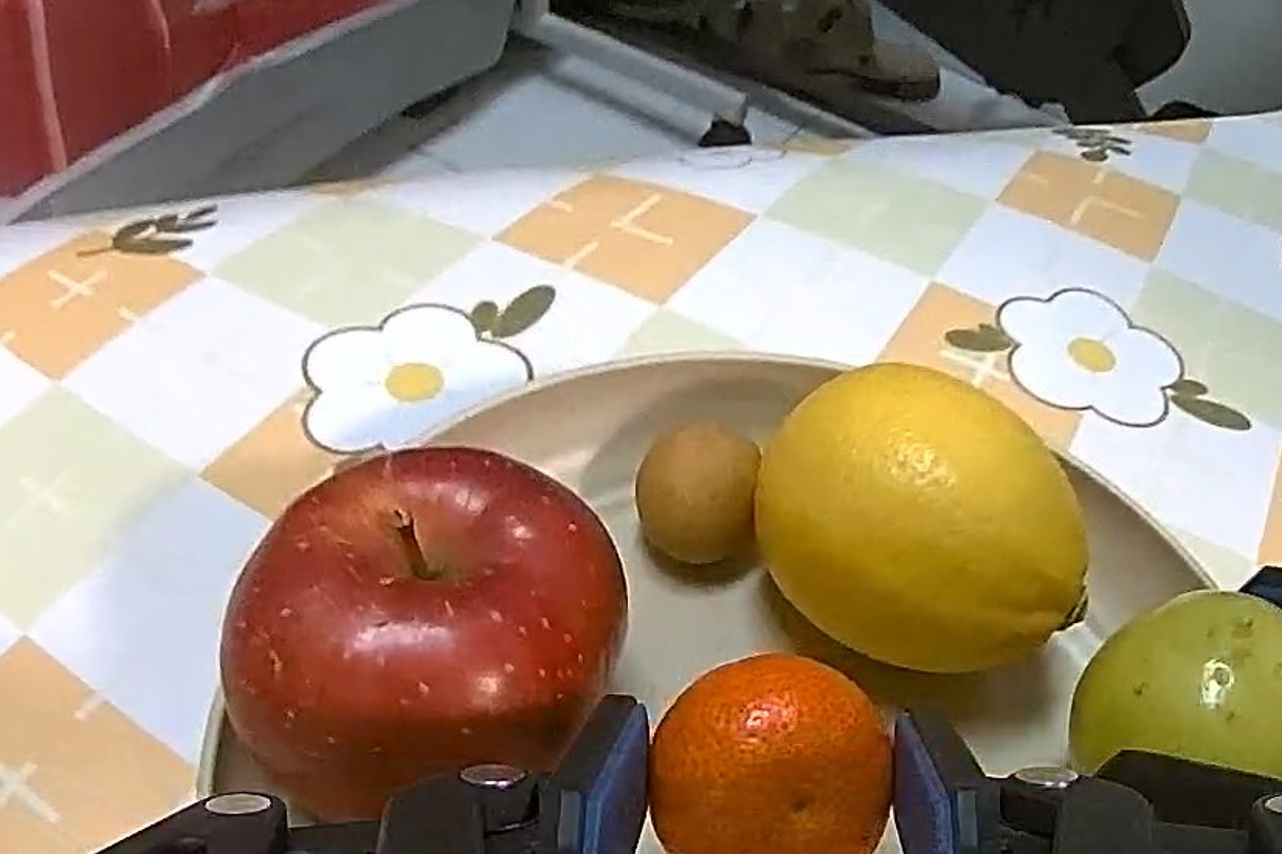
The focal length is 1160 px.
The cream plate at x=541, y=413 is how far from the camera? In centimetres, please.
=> 23.3 cm, roughly.
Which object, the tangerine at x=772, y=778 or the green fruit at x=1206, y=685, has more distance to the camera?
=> I think the green fruit.
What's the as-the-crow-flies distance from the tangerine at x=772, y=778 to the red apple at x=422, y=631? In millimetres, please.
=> It's about 53 mm.
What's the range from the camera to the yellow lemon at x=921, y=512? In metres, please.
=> 0.197 m.
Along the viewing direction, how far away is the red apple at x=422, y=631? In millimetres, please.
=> About 155 mm from the camera.
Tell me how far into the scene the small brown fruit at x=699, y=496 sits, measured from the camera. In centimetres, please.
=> 22.8 cm or so.
